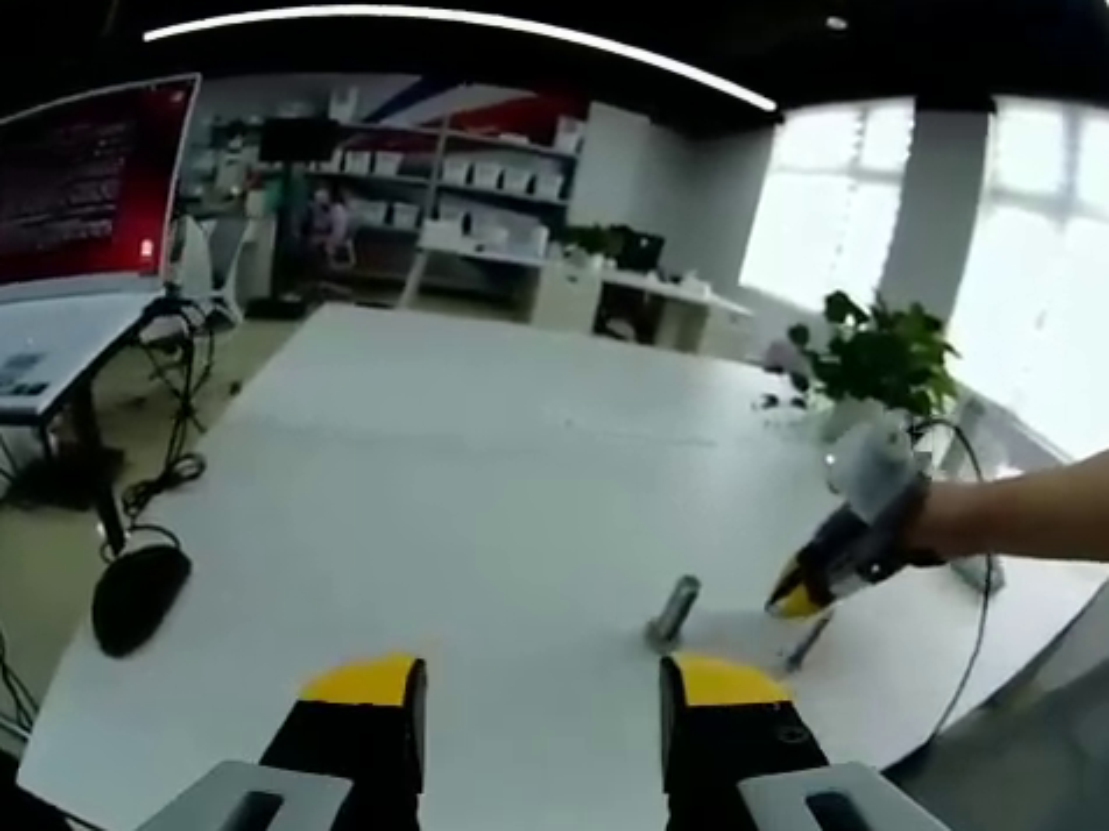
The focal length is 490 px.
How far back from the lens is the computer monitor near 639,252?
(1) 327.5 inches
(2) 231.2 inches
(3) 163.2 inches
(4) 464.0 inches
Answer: (3) 163.2 inches
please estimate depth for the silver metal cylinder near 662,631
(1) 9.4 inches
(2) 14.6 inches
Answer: (2) 14.6 inches
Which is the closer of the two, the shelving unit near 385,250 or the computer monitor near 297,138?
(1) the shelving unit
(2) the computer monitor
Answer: (2) the computer monitor
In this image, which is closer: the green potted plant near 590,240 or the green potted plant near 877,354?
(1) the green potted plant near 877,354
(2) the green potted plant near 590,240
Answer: (1) the green potted plant near 877,354
